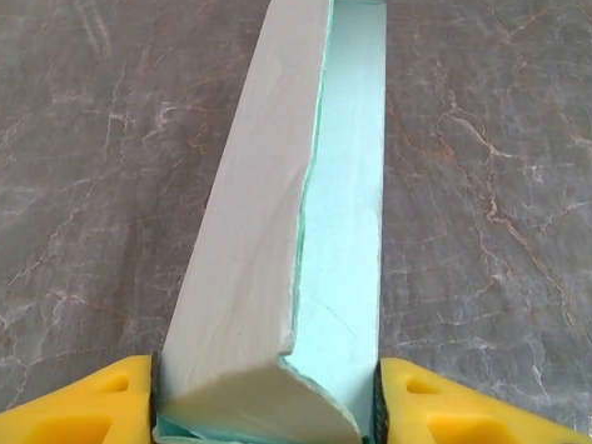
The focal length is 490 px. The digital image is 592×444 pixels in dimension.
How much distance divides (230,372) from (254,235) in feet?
0.088

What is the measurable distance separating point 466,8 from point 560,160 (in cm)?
16.4

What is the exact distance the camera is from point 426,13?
368 millimetres

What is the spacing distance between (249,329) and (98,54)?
12.72 inches

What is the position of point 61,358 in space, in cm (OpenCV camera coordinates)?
(-9.6, 5.6, 19.6)

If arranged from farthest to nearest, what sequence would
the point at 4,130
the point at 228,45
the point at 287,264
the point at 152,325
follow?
1. the point at 228,45
2. the point at 4,130
3. the point at 152,325
4. the point at 287,264

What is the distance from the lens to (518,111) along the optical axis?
0.972ft

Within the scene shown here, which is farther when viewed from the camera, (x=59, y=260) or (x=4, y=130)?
(x=4, y=130)

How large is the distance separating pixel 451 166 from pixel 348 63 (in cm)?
15.3

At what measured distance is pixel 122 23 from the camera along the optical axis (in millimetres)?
359

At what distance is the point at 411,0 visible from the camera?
1.248ft

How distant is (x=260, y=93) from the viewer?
0.123 metres

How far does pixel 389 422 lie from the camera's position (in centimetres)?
7.1

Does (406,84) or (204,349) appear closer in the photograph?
(204,349)

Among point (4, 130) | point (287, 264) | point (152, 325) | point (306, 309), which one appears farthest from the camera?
point (4, 130)

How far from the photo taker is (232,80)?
315mm

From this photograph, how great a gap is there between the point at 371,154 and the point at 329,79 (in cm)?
2.6

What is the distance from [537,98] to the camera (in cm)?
30.5

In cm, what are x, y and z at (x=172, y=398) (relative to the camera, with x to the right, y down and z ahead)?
(-2.0, 2.9, 7.9)

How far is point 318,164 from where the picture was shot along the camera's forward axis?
110 mm

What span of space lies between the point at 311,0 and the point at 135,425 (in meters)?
0.111

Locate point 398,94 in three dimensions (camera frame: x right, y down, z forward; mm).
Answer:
(63, -79, 306)

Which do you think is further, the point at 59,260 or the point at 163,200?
the point at 163,200
